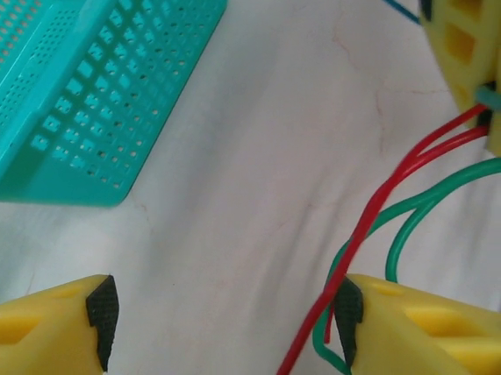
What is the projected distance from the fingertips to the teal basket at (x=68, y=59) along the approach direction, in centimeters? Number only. 8.0
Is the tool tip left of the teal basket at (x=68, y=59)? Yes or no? no
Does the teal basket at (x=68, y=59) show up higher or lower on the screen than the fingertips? higher
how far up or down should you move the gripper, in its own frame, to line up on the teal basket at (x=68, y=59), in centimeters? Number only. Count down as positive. -4.9
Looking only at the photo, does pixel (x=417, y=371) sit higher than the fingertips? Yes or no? no
